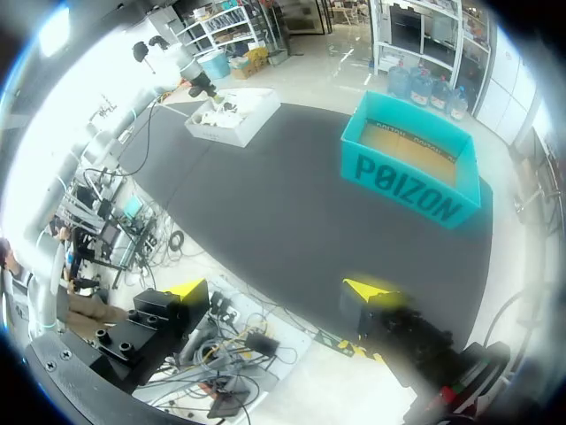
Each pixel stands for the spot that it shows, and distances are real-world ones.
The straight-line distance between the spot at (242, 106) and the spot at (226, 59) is 3.37 m.
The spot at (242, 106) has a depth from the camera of 0.73 m.
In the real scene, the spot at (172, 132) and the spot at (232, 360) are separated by 1.50 m, point to point.
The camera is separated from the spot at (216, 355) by 0.89 m.
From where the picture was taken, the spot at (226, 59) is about 2.69 m away.
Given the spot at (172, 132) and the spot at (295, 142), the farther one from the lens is the spot at (172, 132).
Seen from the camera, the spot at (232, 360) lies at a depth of 0.91 m.
